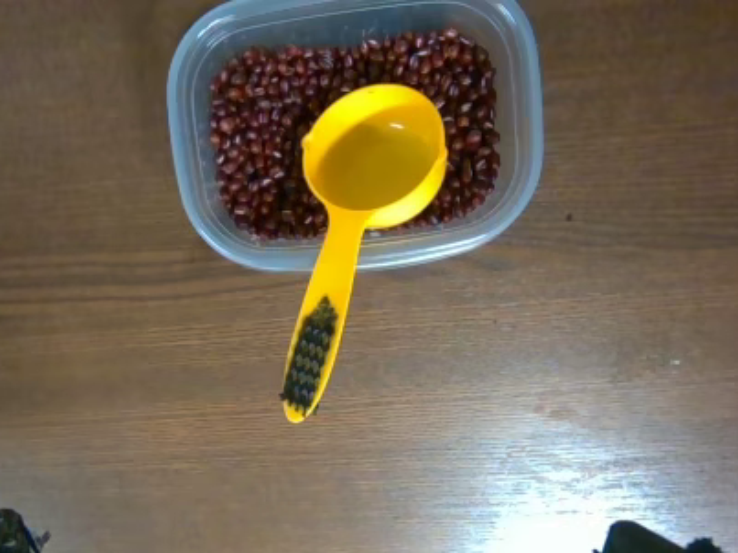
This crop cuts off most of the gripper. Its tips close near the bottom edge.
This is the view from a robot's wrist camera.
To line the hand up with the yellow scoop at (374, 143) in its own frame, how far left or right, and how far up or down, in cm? right: 2.4, up: 3.5
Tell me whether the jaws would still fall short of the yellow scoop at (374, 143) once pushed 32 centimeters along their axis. no
